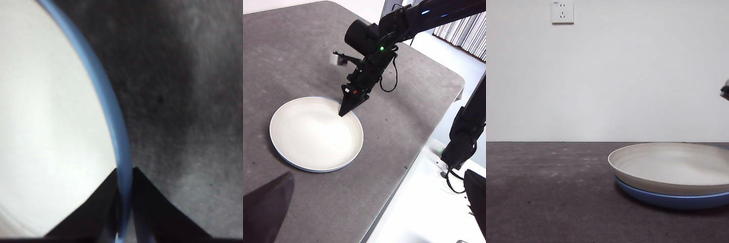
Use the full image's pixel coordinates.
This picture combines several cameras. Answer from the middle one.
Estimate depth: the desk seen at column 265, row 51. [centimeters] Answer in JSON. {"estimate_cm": 74}
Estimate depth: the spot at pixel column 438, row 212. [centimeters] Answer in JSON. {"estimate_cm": 49}
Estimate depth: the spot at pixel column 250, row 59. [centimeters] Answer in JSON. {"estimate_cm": 70}
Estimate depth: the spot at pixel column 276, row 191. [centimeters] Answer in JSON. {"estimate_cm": 11}
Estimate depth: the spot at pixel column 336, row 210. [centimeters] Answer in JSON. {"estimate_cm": 44}
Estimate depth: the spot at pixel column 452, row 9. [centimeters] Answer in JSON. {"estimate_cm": 43}
